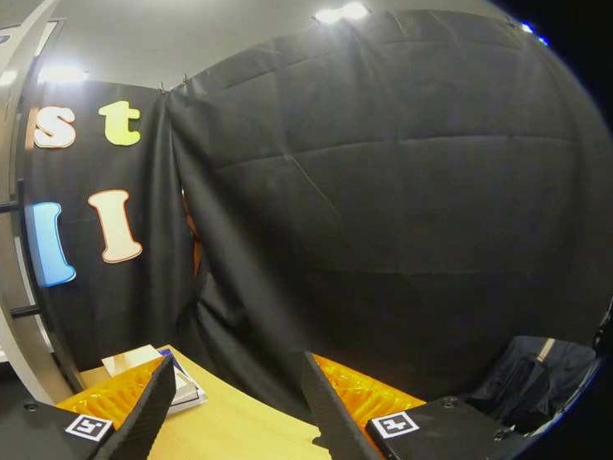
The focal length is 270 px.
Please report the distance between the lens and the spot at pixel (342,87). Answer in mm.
It's roughly 667 mm from the lens.
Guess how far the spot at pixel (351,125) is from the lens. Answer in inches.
Roughly 26.4 in.
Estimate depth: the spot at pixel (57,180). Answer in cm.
Close to 60.6 cm.
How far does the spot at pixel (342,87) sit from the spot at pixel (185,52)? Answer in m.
1.112 m
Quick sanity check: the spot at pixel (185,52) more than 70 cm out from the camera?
yes
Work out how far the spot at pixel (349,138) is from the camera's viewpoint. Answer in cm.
That's 68.0 cm.
